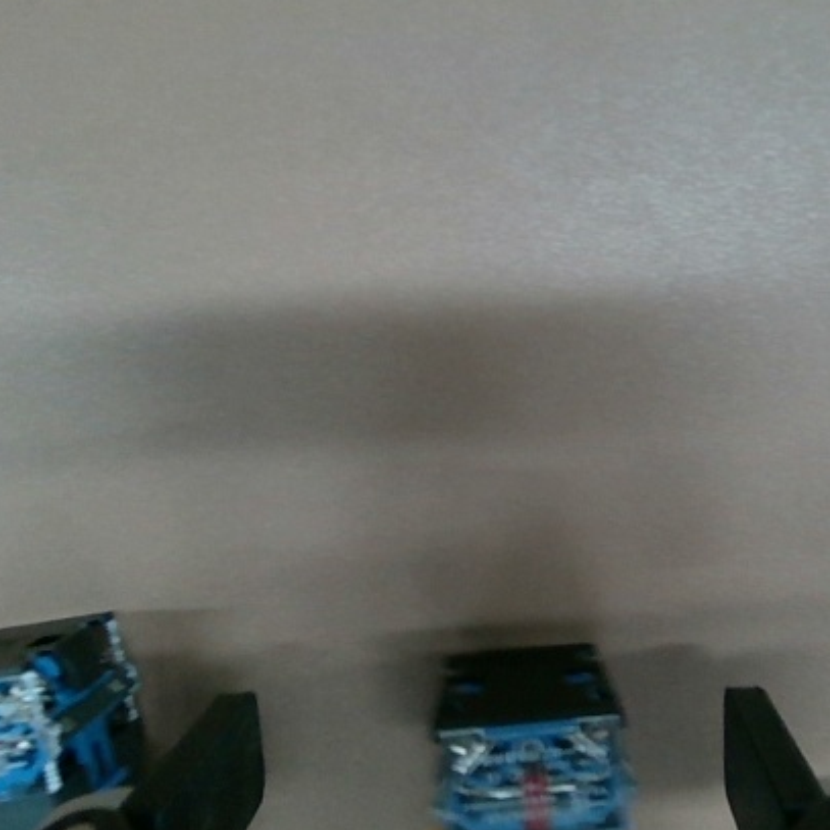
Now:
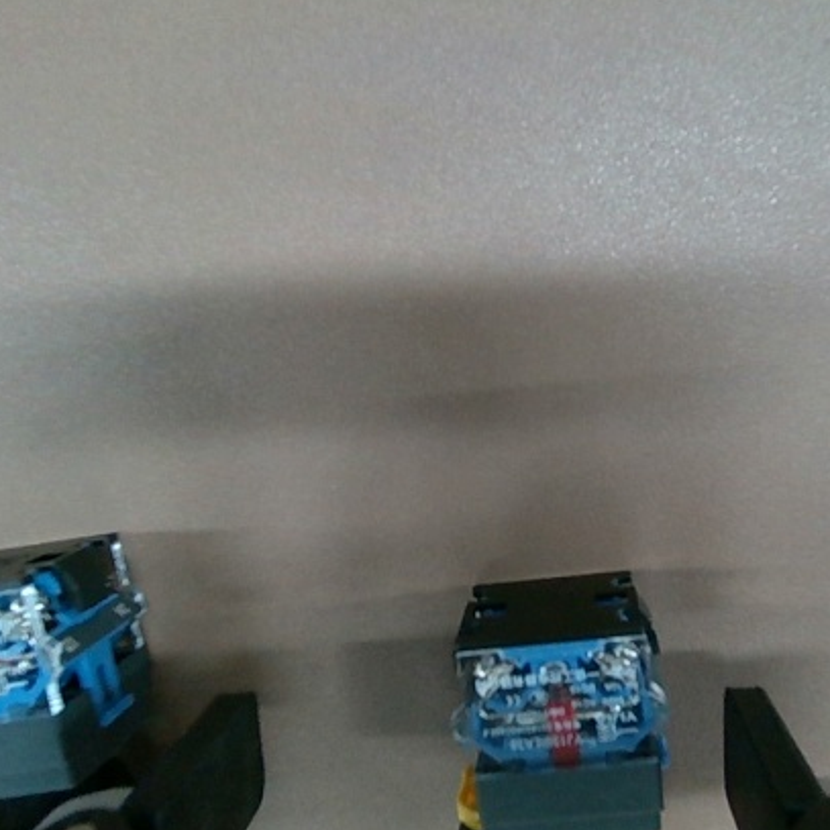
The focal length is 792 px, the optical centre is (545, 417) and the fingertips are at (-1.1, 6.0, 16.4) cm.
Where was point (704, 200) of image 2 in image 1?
[693, 223]
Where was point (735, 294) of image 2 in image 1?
[723, 320]
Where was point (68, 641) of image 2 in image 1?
[65, 721]
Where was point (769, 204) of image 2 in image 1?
[759, 228]
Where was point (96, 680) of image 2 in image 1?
[92, 755]
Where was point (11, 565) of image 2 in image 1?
[12, 649]
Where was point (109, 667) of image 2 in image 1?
[104, 742]
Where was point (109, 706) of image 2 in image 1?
[104, 780]
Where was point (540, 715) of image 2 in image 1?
[517, 791]
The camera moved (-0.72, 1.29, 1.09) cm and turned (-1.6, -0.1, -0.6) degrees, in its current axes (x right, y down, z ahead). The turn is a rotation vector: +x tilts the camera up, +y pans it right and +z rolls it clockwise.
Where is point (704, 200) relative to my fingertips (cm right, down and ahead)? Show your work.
Same point in image 1: (693, 223)
Lens distortion: small
With the camera's turn undone = (693, 223) rotated by (1.6, 0.1, 0.6) degrees = (698, 201)
Shift in x = 698 - 704 = -6 px, too small to triangulate
Depth ~ 14.6 cm
Right of the camera = (x - centre x) * depth / focal length = (704 - 545) * 14.6 / 792 = 2.9 cm
Down from the camera = (y - centre y) * depth / focal length = (200 - 417) * 14.6 / 792 = -4.0 cm
Offset = (right, down, depth) - fingertips = (2.9, -4.0, 14.6) - (-1.1, 6.0, 16.4) = (4.0, -10.0, -1.8) cm
Between the fingers? no
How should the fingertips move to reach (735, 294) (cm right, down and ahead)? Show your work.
Same point in image 1: (723, 320)
Lens distortion: small
With the camera's turn undone = (723, 320) rotated by (1.6, 0.1, 0.6) degrees = (726, 299)
Shift in x = 726 - 735 = -9 px, too small to triangulate
Depth ~ 14.9 cm
Right of the camera = (x - centre x) * depth / focal length = (735 - 545) * 14.9 / 792 = 3.6 cm
Down from the camera = (y - centre y) * depth / focal length = (294 - 417) * 14.9 / 792 = -2.3 cm
Offset = (right, down, depth) - fingertips = (3.6, -2.3, 14.9) - (-1.1, 6.0, 16.4) = (4.7, -8.3, -1.5) cm
Between the fingers? no
